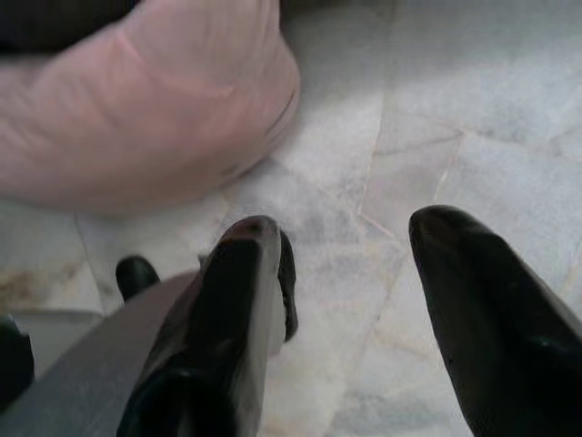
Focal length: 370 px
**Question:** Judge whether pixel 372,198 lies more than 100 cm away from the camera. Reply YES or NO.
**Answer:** NO

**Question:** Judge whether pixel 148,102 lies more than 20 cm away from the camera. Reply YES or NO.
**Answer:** YES

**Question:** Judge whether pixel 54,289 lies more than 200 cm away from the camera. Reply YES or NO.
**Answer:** NO

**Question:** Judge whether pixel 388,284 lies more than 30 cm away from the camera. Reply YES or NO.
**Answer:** YES

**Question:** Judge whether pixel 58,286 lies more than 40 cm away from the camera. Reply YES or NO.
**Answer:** YES

